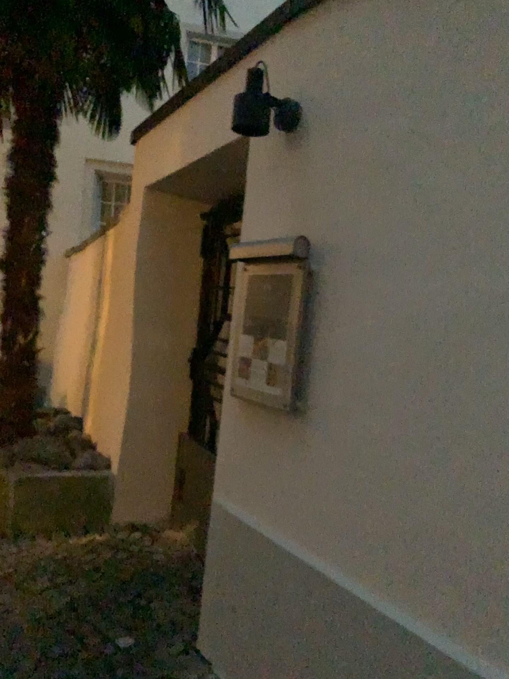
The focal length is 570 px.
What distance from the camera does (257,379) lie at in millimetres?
2029

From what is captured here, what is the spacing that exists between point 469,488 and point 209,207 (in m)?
2.66

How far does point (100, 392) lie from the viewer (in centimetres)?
425

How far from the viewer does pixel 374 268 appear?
5.49 ft

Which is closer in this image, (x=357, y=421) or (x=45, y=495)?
(x=357, y=421)

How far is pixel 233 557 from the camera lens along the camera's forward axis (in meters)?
2.12

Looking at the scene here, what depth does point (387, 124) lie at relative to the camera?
1.68 m

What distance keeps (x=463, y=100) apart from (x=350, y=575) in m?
1.34

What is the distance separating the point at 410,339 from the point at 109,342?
3129mm

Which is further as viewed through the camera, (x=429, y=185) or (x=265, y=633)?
(x=265, y=633)

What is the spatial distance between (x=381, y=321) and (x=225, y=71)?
1599 mm

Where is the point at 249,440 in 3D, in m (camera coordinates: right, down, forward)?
(-0.02, 0.40, 2.12)

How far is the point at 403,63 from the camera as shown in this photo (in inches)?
65.4

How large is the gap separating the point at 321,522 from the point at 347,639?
32cm

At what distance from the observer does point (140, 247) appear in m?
3.50

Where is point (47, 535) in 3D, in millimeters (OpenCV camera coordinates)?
(-1212, 1200, 3344)

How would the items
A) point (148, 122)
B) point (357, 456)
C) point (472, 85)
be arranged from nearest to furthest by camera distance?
1. point (472, 85)
2. point (357, 456)
3. point (148, 122)

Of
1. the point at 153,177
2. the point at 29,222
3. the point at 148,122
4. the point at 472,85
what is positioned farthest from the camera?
the point at 29,222

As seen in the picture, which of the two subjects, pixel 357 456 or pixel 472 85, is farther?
pixel 357 456

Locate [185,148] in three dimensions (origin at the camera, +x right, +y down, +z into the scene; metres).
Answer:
(-0.35, -0.95, 2.93)

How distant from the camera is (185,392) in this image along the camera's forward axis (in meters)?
3.67

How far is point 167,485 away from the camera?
361cm

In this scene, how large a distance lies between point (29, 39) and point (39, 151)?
81 centimetres
